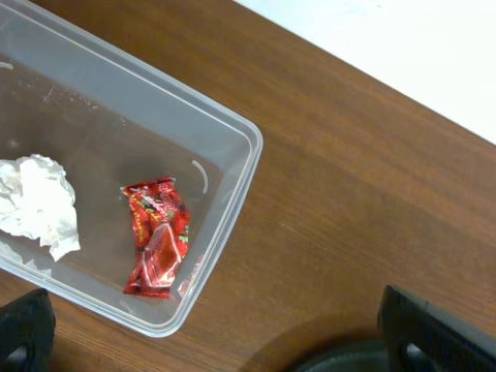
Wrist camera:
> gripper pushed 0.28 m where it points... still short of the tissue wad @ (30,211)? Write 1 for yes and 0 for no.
0
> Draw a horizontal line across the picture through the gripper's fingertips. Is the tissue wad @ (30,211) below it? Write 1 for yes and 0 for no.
0
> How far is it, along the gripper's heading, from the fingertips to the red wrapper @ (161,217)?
0.204 m
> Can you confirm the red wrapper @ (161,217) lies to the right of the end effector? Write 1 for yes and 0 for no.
0
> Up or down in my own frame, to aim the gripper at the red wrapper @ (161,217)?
Down
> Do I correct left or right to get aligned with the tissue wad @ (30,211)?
Left
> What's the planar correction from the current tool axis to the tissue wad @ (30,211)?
Left by 0.167 m and down by 0.077 m
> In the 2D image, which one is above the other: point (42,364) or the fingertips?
The fingertips
